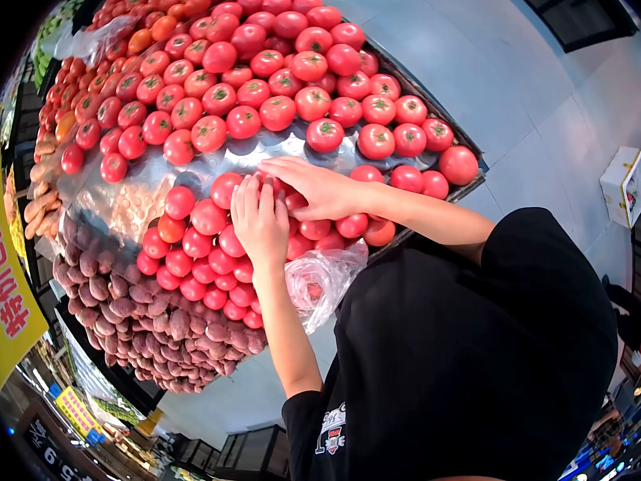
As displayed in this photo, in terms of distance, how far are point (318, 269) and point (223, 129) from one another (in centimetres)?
31.4

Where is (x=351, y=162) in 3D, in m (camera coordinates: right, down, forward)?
(0.060, -0.156, 0.472)

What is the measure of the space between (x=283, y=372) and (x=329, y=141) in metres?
0.435

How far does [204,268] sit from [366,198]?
0.391 metres

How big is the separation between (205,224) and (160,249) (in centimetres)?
14.7

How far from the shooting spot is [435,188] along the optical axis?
0.485m

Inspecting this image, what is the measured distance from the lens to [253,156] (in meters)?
0.439

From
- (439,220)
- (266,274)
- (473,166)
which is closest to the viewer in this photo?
(439,220)

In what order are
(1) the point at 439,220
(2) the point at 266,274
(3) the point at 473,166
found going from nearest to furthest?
(1) the point at 439,220, (2) the point at 266,274, (3) the point at 473,166

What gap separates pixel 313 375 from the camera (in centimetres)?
43.3

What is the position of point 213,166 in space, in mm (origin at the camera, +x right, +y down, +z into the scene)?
(-209, -143, 430)

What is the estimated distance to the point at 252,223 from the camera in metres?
0.364

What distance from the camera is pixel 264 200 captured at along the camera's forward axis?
372mm

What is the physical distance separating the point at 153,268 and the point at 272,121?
42.9cm

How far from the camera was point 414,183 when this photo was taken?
45.9cm

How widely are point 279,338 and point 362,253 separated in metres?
0.263

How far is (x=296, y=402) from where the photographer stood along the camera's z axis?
0.361 metres

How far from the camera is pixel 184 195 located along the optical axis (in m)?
0.420

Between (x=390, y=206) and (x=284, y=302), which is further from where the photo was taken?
(x=284, y=302)

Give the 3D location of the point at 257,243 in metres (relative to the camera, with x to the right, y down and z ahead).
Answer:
(-0.098, 0.004, 0.375)

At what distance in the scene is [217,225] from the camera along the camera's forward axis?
448 millimetres

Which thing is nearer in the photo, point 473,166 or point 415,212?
point 415,212
